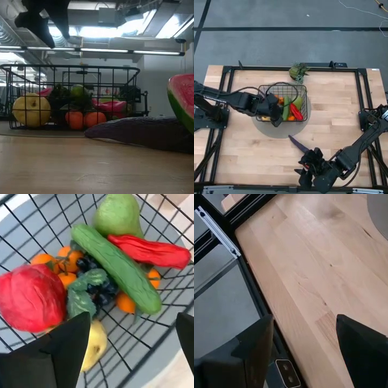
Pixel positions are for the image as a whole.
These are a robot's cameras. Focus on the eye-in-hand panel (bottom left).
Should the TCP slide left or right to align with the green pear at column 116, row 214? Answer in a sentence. Horizontally, the green pear at column 116, row 214 is offset from the gripper to the left.
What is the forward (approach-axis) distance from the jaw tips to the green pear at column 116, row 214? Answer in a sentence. Depth-wise, along the approach, the green pear at column 116, row 214 lies in front of the fingers by 17.1cm.
